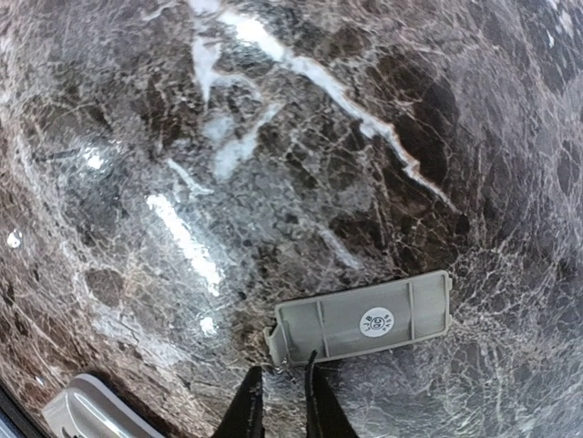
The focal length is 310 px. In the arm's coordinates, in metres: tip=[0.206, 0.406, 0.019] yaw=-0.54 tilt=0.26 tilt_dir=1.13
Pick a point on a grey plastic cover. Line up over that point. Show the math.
Grey plastic cover: at (402, 312)
Spot straight below the gripper: (284, 368)
Offset right in the picture ≈ 0.037 m
Offset up in the picture ≈ 0.023 m
Picture right, in the arm's axes = (cos(yaw), sin(yaw)) = (cos(-0.54), sin(-0.54)) = (0.858, -0.514)
Picture up, in the arm's axes = (-sin(yaw), cos(yaw)) = (0.514, 0.858)
Move = offset right × picture right + offset up × picture up = 0.037 × (0.858, -0.514) + 0.023 × (0.514, 0.858) = (0.044, 0.001) m
Goal = tip + move = (0.206, 0.406) + (0.044, 0.001) = (0.250, 0.407) m
Length of the move = √(0.044² + 0.001²) = 0.044 m
Lined up already (within 0.02 m)? 0.044 ≥ 0.02, so no
